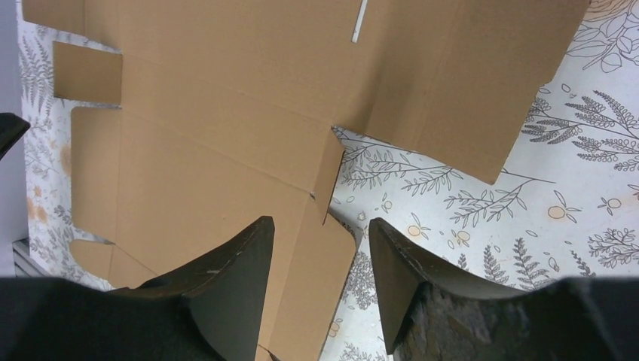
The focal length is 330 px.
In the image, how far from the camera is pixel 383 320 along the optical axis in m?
0.118

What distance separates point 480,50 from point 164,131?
0.297m

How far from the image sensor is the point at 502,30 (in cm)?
18.6

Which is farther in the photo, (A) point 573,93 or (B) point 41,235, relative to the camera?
(B) point 41,235

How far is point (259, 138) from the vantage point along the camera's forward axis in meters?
0.285

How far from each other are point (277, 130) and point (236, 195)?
0.080m

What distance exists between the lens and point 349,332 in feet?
0.933

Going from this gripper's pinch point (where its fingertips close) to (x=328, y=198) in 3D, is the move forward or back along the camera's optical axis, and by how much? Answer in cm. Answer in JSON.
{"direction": "forward", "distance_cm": 10.5}

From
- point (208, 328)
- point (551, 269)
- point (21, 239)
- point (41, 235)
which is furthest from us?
point (21, 239)

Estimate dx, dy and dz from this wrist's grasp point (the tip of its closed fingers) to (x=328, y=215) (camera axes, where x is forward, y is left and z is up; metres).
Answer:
(0.113, -0.005, -0.007)

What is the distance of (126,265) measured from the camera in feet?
1.367

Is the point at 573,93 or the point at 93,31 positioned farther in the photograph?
the point at 93,31

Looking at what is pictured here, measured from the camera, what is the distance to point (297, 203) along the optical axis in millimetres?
280

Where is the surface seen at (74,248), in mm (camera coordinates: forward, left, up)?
(418, 321, -83)

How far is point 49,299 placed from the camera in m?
0.033

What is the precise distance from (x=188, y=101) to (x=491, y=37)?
0.261 meters

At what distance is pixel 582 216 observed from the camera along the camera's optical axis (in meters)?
0.191

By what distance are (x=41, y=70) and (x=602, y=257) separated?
0.612 meters

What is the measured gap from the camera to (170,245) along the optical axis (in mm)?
372

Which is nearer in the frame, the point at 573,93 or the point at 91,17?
the point at 573,93

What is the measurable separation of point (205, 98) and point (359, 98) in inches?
5.99

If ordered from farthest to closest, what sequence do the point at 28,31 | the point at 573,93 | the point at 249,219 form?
the point at 28,31 → the point at 249,219 → the point at 573,93

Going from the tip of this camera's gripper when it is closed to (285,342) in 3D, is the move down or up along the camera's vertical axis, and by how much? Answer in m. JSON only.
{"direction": "down", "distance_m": 0.139}

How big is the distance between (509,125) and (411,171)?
0.233 feet

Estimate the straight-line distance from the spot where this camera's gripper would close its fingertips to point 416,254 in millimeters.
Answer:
60

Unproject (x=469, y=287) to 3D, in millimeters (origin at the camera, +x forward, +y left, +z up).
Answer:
(69, -31, -22)

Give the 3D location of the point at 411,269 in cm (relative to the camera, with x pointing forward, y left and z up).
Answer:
(8.5, -2.3, -2.2)
